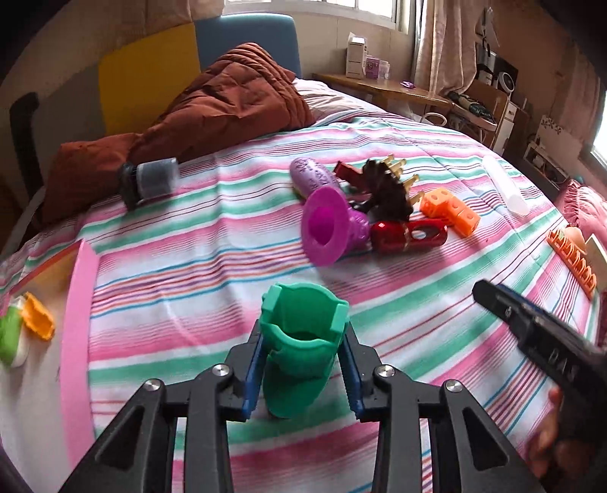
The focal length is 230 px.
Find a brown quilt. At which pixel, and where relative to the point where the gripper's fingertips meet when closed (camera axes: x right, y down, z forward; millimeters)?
[213, 102], offset (-139, -290, 152)

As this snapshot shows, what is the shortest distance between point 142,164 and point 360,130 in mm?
342

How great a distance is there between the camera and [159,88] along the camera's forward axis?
499 millimetres

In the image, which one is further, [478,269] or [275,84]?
[275,84]

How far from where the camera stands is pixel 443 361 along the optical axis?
0.122 metres

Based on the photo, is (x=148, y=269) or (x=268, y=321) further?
(x=148, y=269)

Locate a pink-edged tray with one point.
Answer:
(78, 303)

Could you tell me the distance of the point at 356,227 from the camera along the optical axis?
159 millimetres

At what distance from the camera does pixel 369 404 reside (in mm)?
63

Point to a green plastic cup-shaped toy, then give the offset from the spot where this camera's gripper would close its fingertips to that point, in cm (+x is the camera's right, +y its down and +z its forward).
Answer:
(296, 364), offset (-0.2, 0.7, -4.0)

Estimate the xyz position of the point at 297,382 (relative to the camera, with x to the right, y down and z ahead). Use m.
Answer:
(-0.002, 0.057, 0.102)

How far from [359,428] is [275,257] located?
0.132m

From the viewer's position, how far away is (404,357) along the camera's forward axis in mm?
126

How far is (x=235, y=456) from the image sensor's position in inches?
3.49

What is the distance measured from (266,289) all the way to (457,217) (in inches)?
7.80

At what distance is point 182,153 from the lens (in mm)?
266

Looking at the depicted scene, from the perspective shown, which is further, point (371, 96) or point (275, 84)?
point (371, 96)

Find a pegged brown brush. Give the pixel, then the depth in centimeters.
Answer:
(387, 193), 17.7 centimeters

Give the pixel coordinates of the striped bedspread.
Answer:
(190, 266)

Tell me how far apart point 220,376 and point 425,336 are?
12.9 centimetres

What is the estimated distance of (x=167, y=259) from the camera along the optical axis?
17.3cm

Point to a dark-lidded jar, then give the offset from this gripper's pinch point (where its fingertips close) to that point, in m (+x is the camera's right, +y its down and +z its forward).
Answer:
[150, 180], offset (-0.161, -0.125, 0.068)

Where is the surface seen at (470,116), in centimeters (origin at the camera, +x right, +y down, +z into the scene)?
(111.3, -97.1, 97.9)
